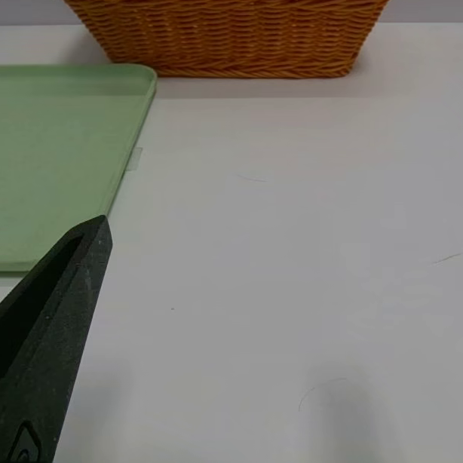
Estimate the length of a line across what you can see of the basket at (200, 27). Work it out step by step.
Physical span ≈ 24.5 cm
Edge pixels: (87, 27), (372, 27)
Span in pixels = 372 - 87 = 285 px
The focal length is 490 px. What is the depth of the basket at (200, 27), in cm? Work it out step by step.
Depth = focal length × physical span / span in pixels = 490 × 24.5 / 285 = 42.1 cm
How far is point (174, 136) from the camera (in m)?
0.374
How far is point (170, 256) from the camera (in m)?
0.275
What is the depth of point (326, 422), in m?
0.200
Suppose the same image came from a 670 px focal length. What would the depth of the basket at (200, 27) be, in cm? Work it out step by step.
Depth = focal length × physical span / span in pixels = 670 × 24.5 / 285 = 57.6 cm
